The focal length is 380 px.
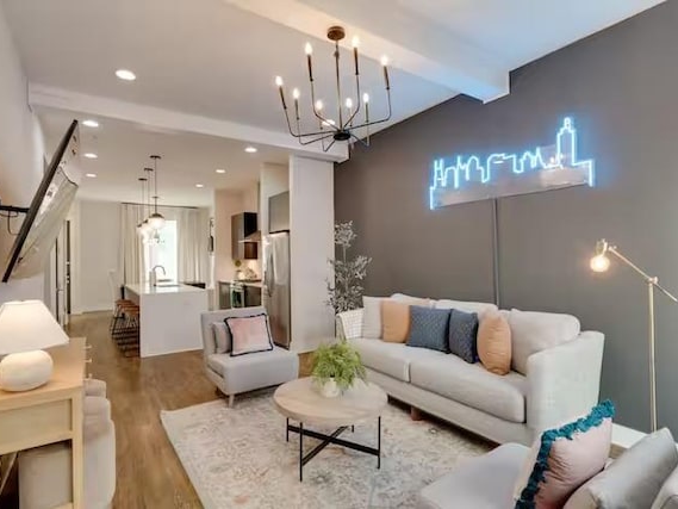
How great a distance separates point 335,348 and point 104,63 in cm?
305

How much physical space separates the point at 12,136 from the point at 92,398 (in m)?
2.06

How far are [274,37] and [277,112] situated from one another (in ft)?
4.79

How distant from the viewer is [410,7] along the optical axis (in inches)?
107

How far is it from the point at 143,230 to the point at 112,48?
4679mm

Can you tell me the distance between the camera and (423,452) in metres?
2.67

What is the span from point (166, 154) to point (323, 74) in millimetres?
3108

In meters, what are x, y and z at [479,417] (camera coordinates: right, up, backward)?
(0.98, -1.15, -2.71)

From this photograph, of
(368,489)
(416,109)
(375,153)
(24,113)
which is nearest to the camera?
(368,489)

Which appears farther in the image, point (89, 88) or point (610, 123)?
point (89, 88)

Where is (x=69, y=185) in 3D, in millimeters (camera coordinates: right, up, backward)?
(-1575, 403, -2178)

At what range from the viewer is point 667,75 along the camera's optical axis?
8.91 feet

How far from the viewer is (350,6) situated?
2514mm

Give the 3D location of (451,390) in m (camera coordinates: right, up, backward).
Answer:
(0.83, -1.01, -2.87)

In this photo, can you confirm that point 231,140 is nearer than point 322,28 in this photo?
No

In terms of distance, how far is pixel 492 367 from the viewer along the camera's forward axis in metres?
2.93

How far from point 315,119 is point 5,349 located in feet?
12.9

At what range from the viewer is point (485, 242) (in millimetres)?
3856

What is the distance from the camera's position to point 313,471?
7.94ft

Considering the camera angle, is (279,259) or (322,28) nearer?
(322,28)

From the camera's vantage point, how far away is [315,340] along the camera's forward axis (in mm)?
5585

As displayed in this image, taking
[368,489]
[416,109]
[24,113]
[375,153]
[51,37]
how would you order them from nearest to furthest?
1. [368,489]
2. [51,37]
3. [24,113]
4. [416,109]
5. [375,153]

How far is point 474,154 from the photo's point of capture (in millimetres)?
3950
